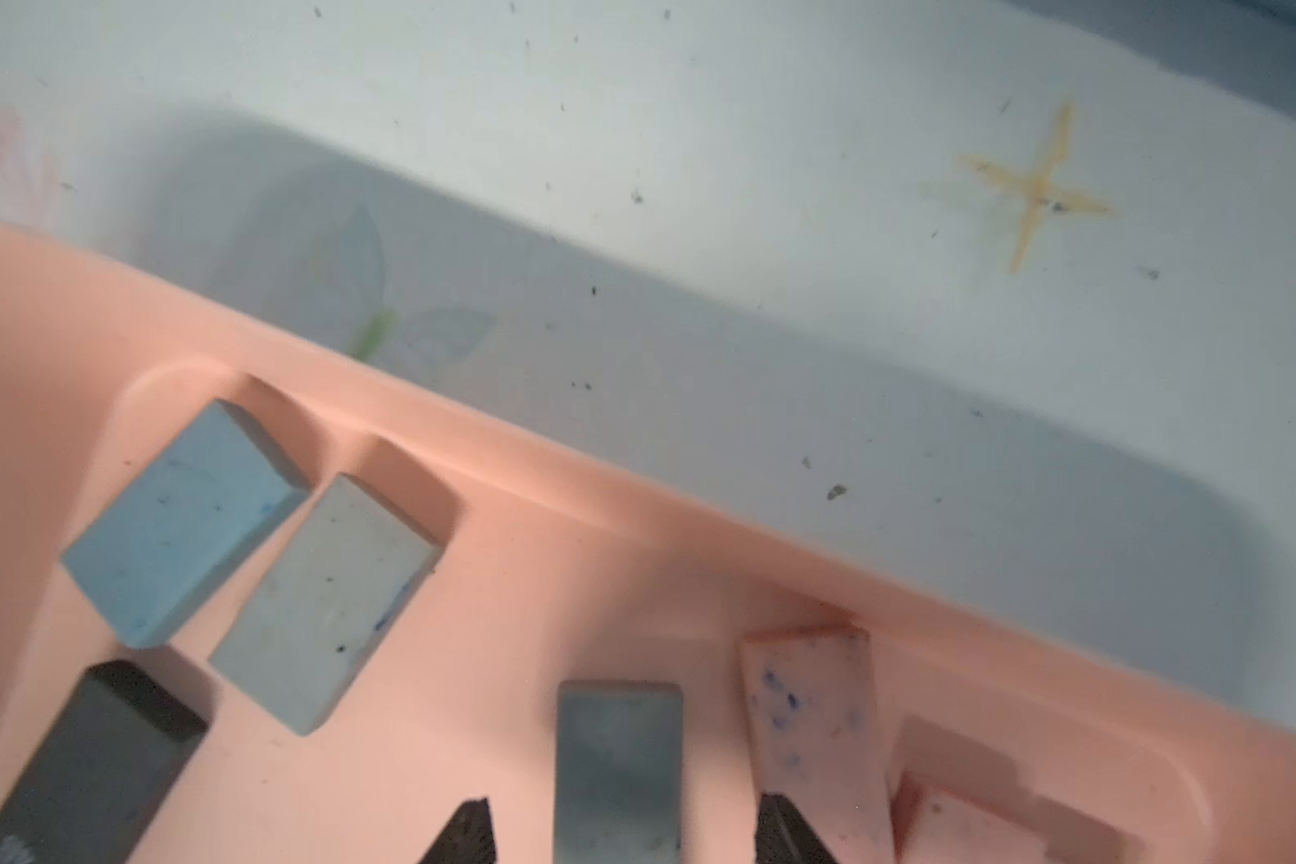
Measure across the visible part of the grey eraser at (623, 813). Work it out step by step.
True span: about 2.5 cm
Endpoints: (554, 811), (681, 815)
Span in pixels = sqrt((681 - 554)^2 + (815 - 811)^2) = 127 px
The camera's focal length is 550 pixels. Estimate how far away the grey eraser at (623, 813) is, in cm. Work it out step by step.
Depth = focal length * true span / span in pixels = 550 * 2.5 / 127 = 10.8 cm
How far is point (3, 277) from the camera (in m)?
0.096
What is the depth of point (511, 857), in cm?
12.1
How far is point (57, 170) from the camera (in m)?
0.130
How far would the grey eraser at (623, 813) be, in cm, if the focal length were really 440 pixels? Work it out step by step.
Depth = focal length * true span / span in pixels = 440 * 2.5 / 127 = 8.7 cm
